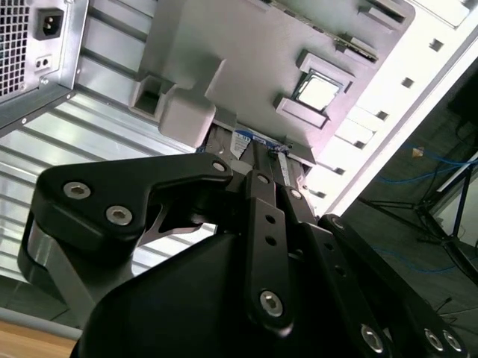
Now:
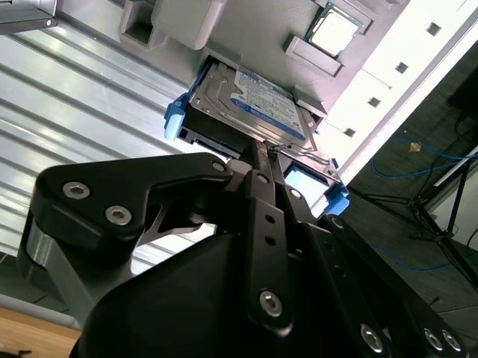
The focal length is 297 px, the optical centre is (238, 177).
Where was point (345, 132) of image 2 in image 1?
[335, 171]
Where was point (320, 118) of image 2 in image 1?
[309, 168]
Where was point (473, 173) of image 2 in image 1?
[475, 177]
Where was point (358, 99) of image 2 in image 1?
[345, 143]
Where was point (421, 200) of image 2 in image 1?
[426, 204]
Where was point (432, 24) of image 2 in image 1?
[406, 78]
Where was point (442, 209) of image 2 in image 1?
[448, 212]
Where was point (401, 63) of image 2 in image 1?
[381, 112]
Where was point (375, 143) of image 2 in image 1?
[363, 179]
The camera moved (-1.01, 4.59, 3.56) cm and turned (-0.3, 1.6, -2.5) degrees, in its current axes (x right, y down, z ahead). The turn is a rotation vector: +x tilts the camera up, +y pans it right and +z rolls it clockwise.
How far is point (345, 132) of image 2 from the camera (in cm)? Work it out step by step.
In image 1: (335, 171)
Lens distortion: small
With the camera's turn undone = (335, 171) rotated by (0.3, -1.6, 2.5) degrees = (326, 174)
Shift in y = 174 - 132 = 42 px
Pixels from centre = 174 - 177 = -3 px
Depth = (focal length * move down - pixels from centre * move ahead) / shift = (297 * 4.59 - (-3) * 3.56) / 42 = (1363.23 - (-10.68)) / 42 = 1373.91 / 42 = 32.7 cm
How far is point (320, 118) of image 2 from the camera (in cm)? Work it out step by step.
In image 1: (309, 168)
Lens distortion: small
With the camera's turn undone = (309, 168) rotated by (0.3, -1.6, 2.5) degrees = (301, 169)
Shift in y = 169 - 118 = 51 px
Pixels from centre = 169 - 177 = -8 px
Depth = (focal length * move down - pixels from centre * move ahead) / shift = (297 * 4.59 - (-8) * 3.56) / 51 = (1363.23 - (-28.48)) / 51 = 1391.71 / 51 = 27.3 cm
